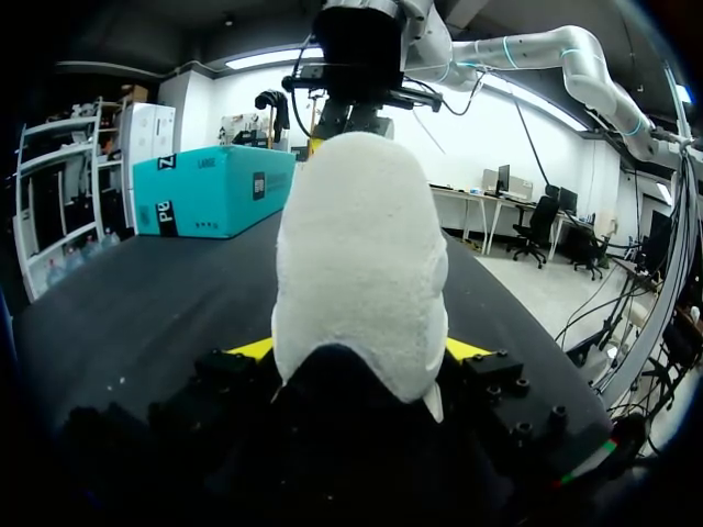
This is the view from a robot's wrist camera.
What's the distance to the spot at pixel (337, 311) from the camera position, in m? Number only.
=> 0.06
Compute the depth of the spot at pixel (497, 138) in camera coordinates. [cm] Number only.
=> 261
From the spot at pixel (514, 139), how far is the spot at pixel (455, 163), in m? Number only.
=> 1.17
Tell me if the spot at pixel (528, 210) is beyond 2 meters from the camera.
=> yes
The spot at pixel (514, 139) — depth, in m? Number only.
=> 2.58
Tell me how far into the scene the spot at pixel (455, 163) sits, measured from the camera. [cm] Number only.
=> 282
